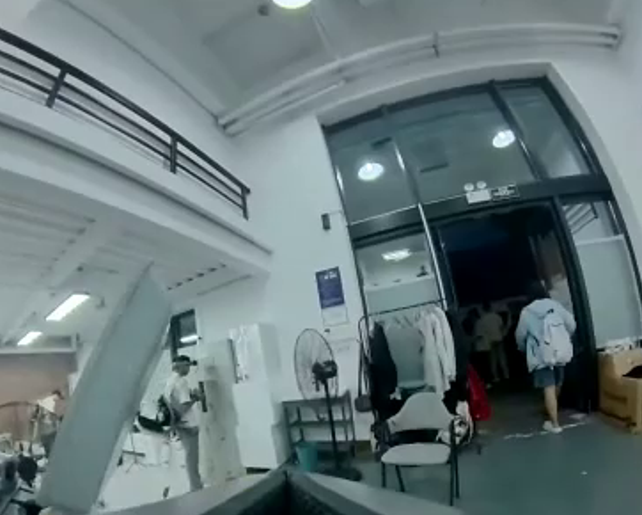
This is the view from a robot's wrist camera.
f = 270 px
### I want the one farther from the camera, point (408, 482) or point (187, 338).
point (187, 338)

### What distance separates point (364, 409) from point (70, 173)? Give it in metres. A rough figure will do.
7.4

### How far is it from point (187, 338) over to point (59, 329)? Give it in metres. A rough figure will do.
6.0

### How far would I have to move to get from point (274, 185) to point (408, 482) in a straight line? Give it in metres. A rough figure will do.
9.4

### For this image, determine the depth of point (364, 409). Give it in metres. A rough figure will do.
6.0

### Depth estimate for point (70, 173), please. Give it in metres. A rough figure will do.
2.7

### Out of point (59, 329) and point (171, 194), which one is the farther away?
point (59, 329)

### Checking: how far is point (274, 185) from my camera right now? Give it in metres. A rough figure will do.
9.4

